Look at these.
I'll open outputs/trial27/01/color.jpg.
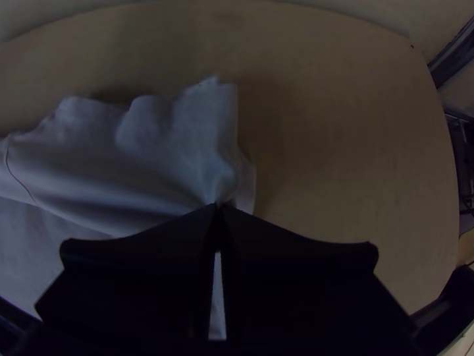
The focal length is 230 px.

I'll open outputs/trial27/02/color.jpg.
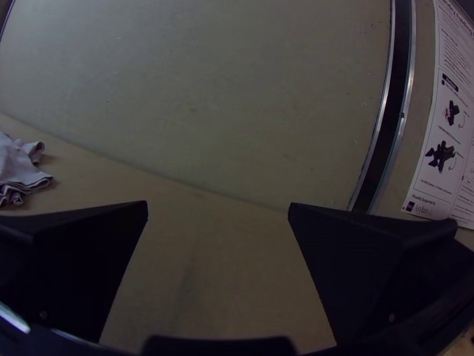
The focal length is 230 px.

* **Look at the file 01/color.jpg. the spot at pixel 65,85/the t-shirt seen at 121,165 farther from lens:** the spot at pixel 65,85
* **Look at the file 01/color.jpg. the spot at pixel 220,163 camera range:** 5.3 inches
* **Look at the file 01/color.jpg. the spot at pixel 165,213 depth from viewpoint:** 5.7 inches
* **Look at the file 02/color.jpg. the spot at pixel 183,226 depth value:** 14.9 inches
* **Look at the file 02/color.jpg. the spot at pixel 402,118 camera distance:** 20.5 inches
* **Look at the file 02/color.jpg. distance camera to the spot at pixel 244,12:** 18.3 inches
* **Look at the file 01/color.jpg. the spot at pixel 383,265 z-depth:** 6.8 inches
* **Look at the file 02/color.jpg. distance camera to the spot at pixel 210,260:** 12.5 inches
